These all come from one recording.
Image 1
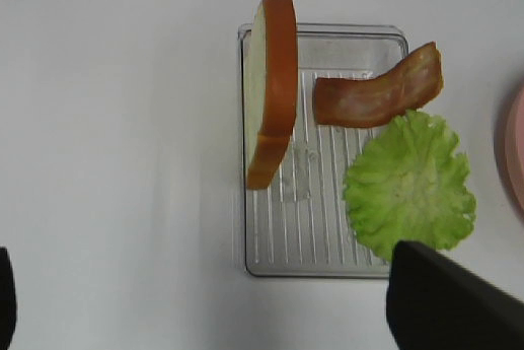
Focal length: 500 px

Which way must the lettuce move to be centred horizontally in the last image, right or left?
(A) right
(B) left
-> B
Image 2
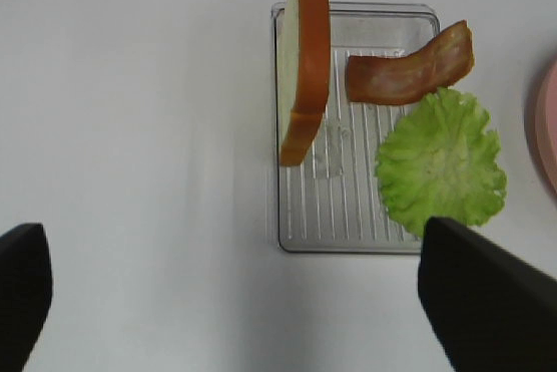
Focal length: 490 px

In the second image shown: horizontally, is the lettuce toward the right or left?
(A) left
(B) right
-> B
